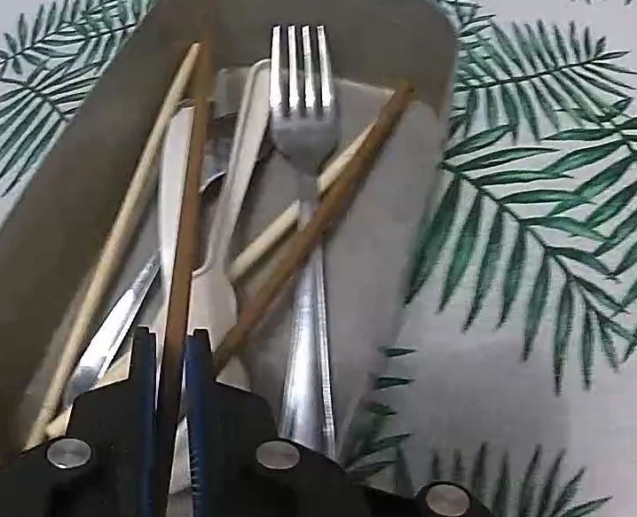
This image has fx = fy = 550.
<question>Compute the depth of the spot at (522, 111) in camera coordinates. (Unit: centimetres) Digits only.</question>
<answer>23</answer>
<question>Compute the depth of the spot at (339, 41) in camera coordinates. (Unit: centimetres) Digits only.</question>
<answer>22</answer>
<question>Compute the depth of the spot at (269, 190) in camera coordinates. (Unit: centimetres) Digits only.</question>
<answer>21</answer>
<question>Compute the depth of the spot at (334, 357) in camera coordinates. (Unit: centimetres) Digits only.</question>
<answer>18</answer>
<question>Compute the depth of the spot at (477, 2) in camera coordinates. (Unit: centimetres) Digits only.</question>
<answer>26</answer>
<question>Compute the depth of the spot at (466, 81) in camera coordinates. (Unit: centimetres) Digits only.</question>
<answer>23</answer>
